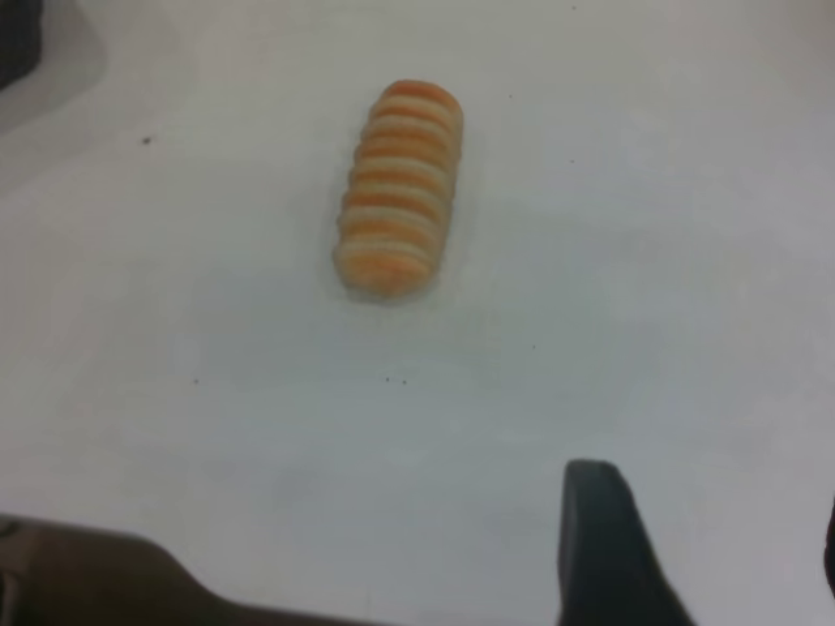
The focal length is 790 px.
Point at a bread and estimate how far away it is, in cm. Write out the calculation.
Location: (398, 187)
Edges: (348, 179), (453, 200)
Size in pixels = √((453 − 348)² + (200 − 179)²) = 107 px
Physical size ≈ 6.4 cm
Depth = focal length × physical size ÷ size in pixels = 790 × 6.4 ÷ 107 = 47.3 cm
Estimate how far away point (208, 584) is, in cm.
39.9
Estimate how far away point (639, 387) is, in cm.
45.3
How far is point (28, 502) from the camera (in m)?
0.414
